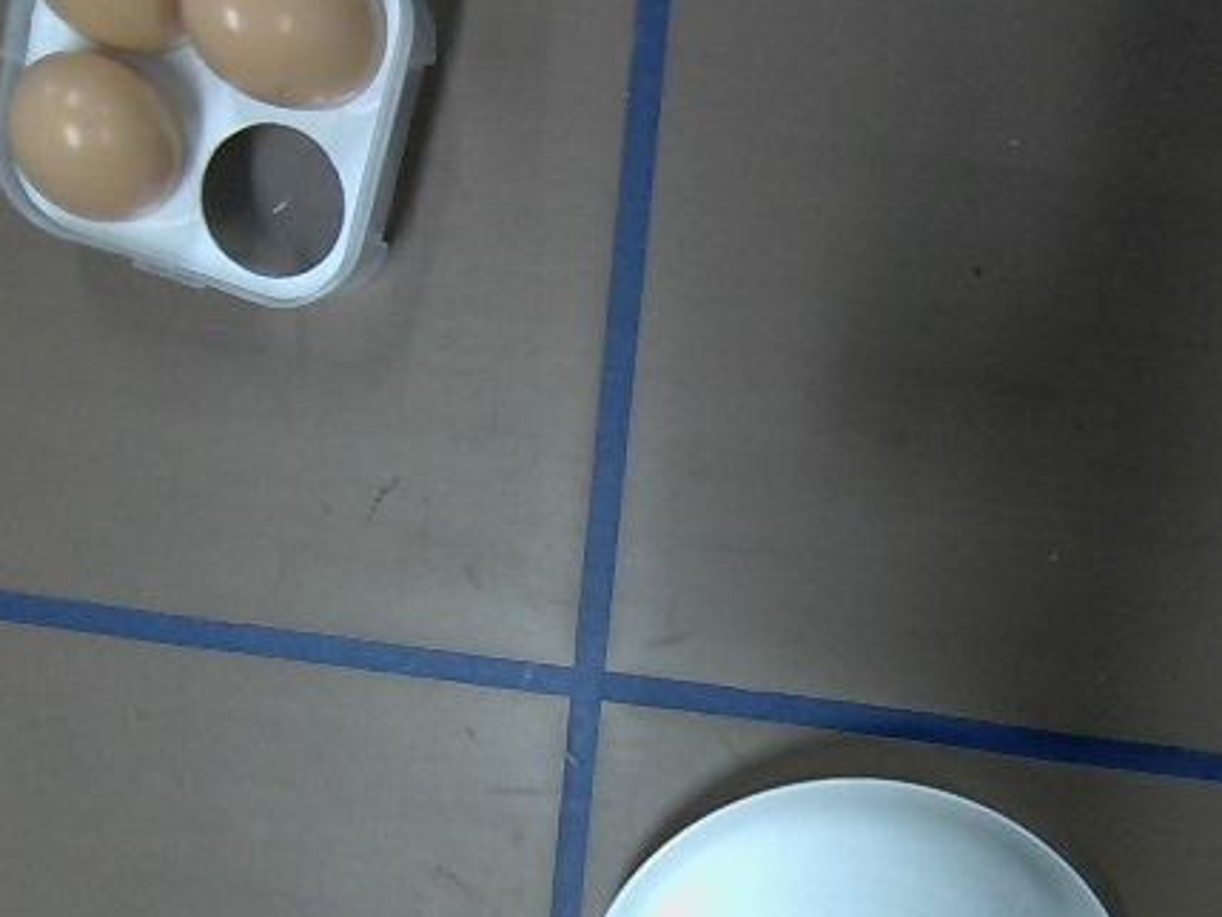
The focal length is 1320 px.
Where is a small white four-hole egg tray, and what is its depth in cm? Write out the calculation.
Pixel: (166, 240)
Opposite edges: (1, 65), (403, 132)
Size in the image = √((403 - 1)² + (132 - 65)²) = 408 px
Actual size ≈ 10.7 cm
Depth = focal length · actual size / size in the image = 1320 · 10.7 / 408 = 34.6 cm
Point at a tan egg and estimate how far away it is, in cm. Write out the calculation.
Pixel: (280, 12)
Opposite edges: (183, 18), (383, 18)
Size in the image = 383 - 183 = 200 px
Actual size ≈ 4.8 cm
Depth = focal length · actual size / size in the image = 1320 · 4.8 / 200 = 31.7 cm
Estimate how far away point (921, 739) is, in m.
0.424
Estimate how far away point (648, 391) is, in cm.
40.0
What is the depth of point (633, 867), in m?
0.437
